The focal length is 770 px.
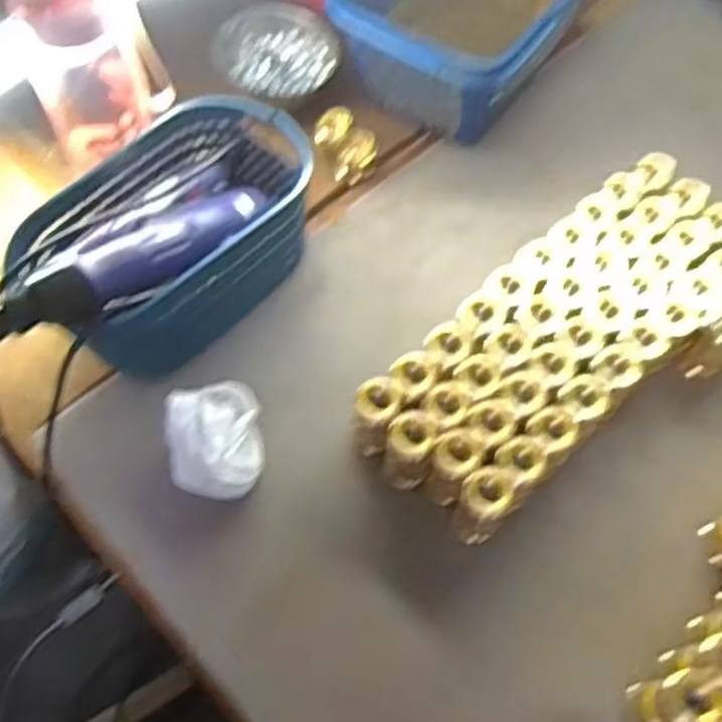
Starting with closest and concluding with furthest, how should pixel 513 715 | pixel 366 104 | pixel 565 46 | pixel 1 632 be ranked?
pixel 513 715
pixel 366 104
pixel 565 46
pixel 1 632

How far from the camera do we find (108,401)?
0.563 meters

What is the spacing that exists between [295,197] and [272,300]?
0.300ft

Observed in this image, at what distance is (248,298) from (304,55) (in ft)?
0.847

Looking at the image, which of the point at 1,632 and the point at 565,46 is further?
the point at 1,632

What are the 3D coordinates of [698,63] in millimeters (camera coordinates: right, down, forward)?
(341, -300, 776)

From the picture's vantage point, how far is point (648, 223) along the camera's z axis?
596 millimetres

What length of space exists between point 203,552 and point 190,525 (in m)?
0.021

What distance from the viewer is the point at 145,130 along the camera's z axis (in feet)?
1.985

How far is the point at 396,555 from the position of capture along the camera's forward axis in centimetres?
53.3

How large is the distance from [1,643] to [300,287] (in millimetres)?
696

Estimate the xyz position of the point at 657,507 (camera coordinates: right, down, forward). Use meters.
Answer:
(0.213, 0.105, 0.553)

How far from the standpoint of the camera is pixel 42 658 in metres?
1.007

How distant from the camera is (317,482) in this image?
0.548m

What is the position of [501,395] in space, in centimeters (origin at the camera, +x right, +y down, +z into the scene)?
(9.6, 2.4, 52.7)

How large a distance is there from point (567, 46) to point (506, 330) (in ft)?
1.303

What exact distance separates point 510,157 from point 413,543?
368 mm

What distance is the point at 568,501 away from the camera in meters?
0.561

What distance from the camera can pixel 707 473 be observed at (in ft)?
1.839

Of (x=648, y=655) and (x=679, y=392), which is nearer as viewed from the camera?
(x=648, y=655)

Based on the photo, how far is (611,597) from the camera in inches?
20.88

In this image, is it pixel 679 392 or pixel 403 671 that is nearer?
pixel 403 671

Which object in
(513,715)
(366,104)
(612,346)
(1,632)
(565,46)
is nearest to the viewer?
(513,715)
